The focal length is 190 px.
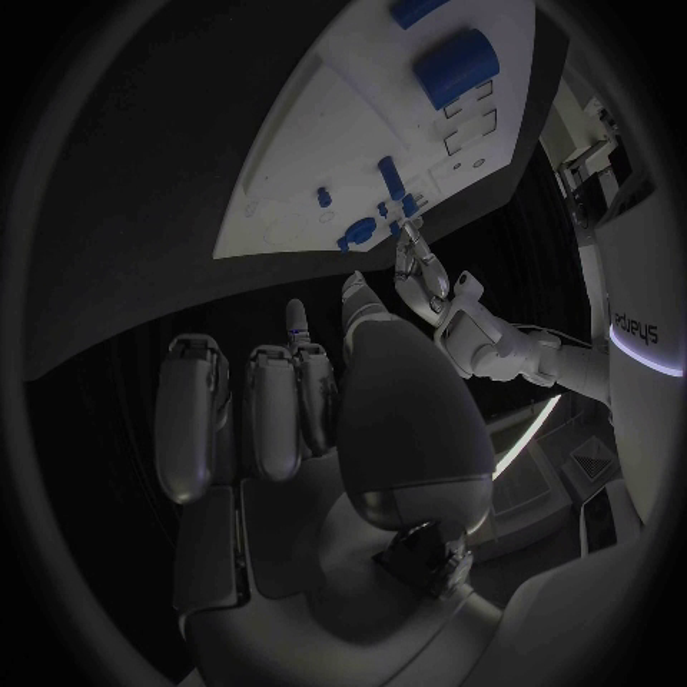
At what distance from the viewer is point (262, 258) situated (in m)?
0.29

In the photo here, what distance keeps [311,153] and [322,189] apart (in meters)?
0.05

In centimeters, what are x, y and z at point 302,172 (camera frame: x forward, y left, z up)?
(14.4, 3.2, 12.1)

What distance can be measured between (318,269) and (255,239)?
25.6 cm

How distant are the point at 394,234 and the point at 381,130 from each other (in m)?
0.27

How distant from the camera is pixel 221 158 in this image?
10.9 cm

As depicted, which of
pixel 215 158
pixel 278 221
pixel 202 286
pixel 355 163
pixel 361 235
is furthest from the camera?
pixel 361 235

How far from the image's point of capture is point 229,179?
13.2 centimetres

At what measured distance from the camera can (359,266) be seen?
61.5cm

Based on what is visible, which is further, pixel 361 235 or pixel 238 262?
pixel 361 235

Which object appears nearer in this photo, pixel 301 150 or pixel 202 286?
pixel 301 150

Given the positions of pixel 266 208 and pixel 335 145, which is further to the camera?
pixel 266 208

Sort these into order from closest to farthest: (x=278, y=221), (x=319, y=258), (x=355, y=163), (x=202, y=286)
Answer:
(x=355, y=163)
(x=278, y=221)
(x=202, y=286)
(x=319, y=258)

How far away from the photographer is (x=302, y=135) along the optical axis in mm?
108

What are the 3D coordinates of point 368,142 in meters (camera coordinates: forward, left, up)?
(0.136, -0.027, 0.144)

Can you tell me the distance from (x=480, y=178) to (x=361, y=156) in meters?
0.31

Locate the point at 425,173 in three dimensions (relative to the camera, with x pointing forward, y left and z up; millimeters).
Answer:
(226, -129, 200)

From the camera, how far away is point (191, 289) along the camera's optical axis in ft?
0.83

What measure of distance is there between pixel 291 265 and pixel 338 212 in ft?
0.51

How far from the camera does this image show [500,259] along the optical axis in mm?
1018

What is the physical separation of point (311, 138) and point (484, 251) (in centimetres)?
138.2

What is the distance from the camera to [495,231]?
1006mm

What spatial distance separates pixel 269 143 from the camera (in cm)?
10.5
